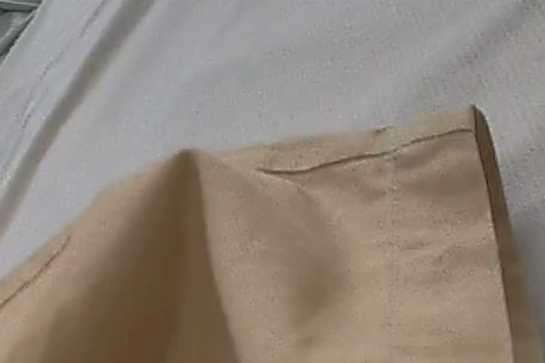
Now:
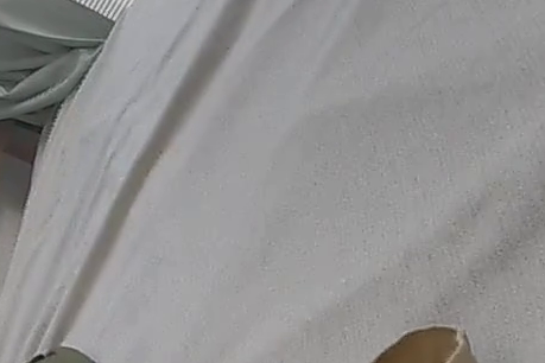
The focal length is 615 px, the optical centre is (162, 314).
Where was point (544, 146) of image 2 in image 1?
[406, 92]
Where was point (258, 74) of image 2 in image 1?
[167, 34]
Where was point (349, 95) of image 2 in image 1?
[242, 52]
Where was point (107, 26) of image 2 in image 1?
out of view
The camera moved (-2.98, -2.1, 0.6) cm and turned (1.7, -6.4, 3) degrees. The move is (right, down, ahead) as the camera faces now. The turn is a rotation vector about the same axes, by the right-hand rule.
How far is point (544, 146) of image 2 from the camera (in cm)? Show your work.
In image 1: (406, 92)
Lens distortion: too large to triangulate
Depth ≈ 20.1 cm
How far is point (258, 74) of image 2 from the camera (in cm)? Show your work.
In image 1: (167, 34)
Lens distortion: too large to triangulate
Depth ≈ 45.4 cm
